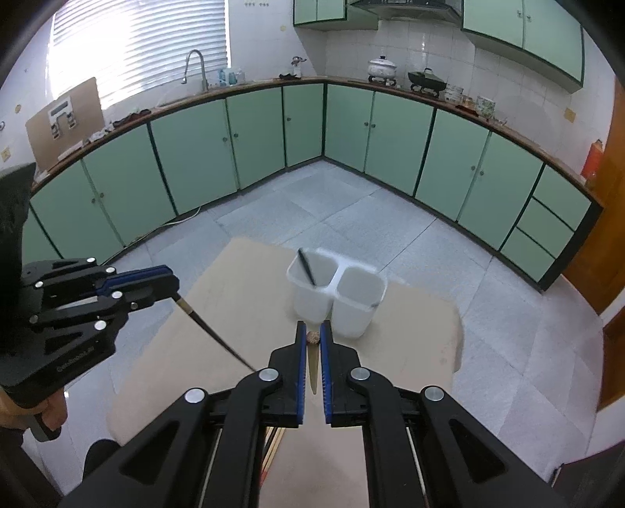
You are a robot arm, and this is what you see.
Point to the tan table, then give the depth in mm. Format: JSON
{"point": [242, 297], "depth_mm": 480}
Can the camera see the white two-compartment holder right now? Format: JSON
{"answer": true}
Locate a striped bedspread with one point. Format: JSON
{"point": null}
Locate a dark utensil with one point. Format: JSON
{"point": [307, 267]}
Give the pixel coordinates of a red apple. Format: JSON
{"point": null}
